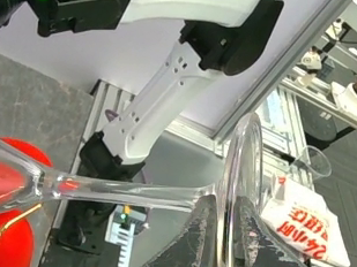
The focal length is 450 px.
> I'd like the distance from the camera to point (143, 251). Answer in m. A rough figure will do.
0.75m
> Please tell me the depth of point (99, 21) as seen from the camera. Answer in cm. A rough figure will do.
35cm
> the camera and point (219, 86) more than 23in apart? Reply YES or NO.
YES
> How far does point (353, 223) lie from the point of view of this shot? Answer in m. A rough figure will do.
2.46m
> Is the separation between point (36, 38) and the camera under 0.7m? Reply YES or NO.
NO
